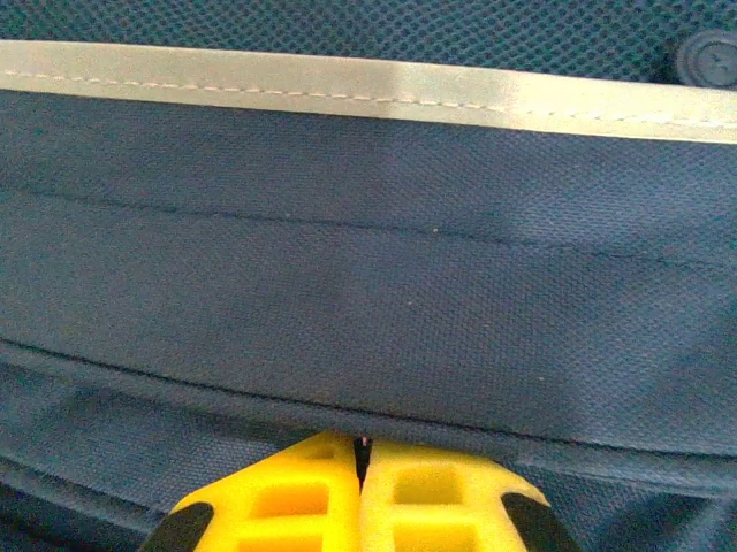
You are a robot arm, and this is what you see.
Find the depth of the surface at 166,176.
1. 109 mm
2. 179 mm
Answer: 1.
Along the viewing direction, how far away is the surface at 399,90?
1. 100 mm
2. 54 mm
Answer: 1.
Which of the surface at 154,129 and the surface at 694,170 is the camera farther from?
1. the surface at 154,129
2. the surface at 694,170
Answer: 1.
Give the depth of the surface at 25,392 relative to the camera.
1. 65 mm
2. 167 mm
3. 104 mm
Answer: 3.
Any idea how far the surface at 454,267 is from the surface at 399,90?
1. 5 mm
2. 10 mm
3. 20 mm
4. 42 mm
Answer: 4.
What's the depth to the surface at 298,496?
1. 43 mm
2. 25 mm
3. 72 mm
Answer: 3.
